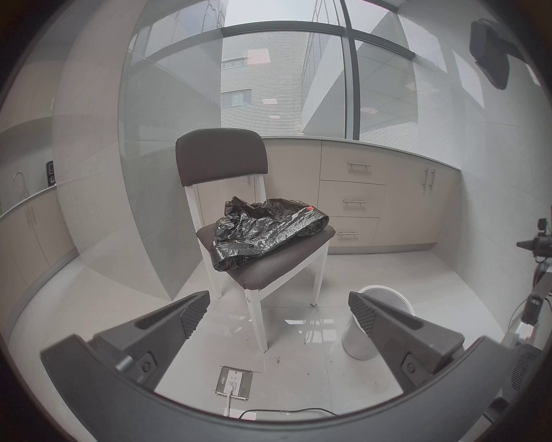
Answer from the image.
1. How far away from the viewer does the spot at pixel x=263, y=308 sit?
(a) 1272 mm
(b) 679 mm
(b)
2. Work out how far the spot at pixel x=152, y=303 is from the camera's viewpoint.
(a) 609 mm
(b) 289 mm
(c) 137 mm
(a)
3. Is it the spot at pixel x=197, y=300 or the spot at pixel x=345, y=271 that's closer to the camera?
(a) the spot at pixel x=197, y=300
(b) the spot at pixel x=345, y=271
(a)
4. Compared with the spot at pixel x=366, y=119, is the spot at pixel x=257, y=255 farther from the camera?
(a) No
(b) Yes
(a)
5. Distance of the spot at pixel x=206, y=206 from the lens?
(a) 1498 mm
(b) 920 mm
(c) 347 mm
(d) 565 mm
(b)
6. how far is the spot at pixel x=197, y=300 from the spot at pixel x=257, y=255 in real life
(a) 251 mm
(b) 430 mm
(a)
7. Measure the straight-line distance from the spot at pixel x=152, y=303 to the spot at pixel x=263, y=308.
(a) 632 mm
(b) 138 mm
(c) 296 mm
(a)
